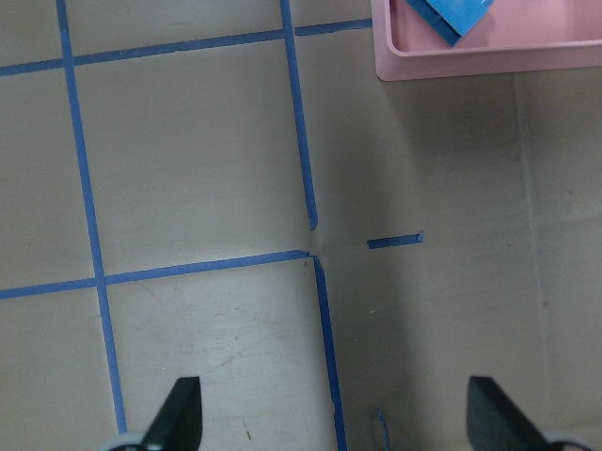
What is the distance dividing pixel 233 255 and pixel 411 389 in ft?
0.817

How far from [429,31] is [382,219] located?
0.687 ft

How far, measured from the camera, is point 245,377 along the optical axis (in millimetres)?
486

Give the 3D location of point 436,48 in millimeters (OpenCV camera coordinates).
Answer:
(145, -194, 472)

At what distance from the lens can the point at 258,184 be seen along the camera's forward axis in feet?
1.572

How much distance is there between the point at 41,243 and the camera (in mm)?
479

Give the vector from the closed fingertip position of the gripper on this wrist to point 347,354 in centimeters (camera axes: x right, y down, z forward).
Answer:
(3.7, 8.5, 32.6)

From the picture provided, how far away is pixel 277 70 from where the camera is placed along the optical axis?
1.557 ft

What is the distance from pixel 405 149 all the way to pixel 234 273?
233mm

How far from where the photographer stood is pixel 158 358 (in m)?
0.485

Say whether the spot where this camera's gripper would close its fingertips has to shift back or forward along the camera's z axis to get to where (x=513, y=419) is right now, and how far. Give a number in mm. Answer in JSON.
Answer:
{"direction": "back", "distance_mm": 44}

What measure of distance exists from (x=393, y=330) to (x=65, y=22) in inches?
19.40

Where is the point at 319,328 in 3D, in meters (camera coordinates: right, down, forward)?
(0.018, 0.113, 0.485)

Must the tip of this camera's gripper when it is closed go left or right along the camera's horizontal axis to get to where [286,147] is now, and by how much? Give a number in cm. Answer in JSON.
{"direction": "left", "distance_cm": 3.1}

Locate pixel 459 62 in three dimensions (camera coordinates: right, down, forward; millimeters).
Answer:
(149, -157, 415)

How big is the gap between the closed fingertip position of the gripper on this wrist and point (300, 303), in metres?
0.325

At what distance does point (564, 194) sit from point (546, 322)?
0.145m

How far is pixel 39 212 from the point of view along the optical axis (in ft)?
1.568

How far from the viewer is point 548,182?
0.481 metres

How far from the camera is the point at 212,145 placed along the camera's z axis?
1.565 ft

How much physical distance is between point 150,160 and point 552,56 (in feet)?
1.391

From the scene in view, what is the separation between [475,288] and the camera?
1.591ft
